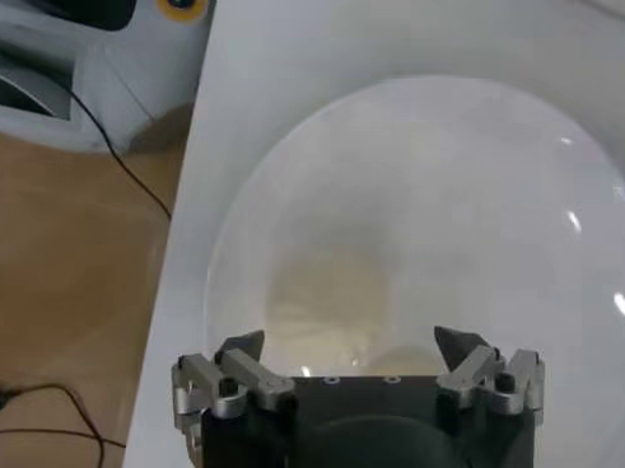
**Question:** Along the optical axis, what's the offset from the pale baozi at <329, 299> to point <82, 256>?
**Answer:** Behind the pale baozi at <329, 299>, at a greater camera distance, sits point <82, 256>, by 29.3 in.

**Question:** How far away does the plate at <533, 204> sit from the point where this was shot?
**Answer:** The depth of the plate at <533, 204> is 11.4 in.

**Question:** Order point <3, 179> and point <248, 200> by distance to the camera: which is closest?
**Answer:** For point <3, 179> versus point <248, 200>, closer to the camera is point <248, 200>.

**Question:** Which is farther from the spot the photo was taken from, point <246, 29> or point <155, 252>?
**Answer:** As for point <246, 29> and point <155, 252>, the farther away is point <155, 252>.

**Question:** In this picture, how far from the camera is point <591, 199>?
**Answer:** The z-distance from the camera to point <591, 199> is 11.2 in.

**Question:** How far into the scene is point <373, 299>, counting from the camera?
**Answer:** Point <373, 299> sits 11.5 in from the camera.

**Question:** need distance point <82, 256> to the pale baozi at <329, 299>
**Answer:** The 3D distance between point <82, 256> and the pale baozi at <329, 299> comes to 36.7 in.

